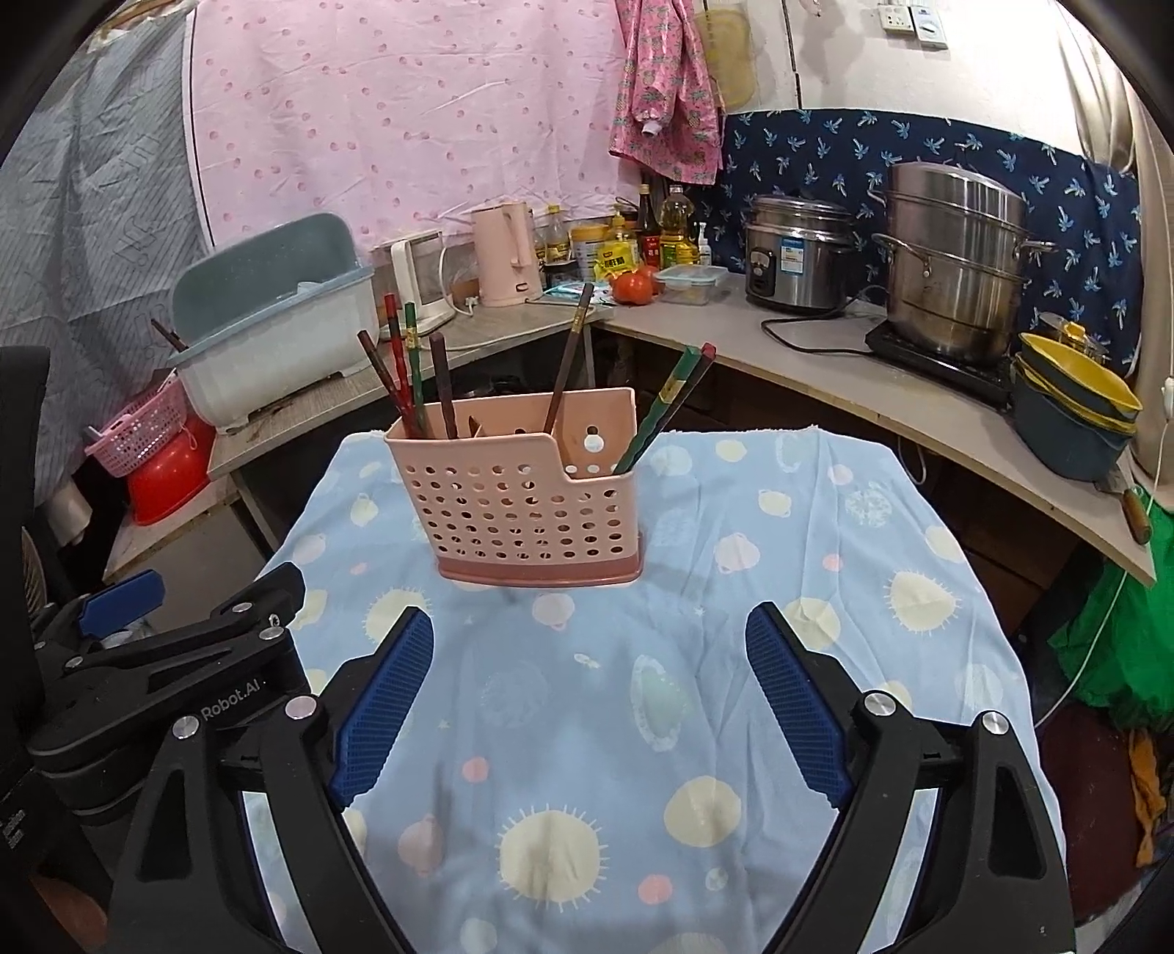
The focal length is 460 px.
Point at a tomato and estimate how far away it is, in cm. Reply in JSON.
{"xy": [629, 289], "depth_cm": 95.6}
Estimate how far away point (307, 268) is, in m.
0.720
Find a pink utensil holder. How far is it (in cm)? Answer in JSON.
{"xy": [515, 505], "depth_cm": 33.6}
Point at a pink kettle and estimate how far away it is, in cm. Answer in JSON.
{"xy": [503, 230], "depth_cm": 87.2}
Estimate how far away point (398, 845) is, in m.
0.204
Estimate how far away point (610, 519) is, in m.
0.343
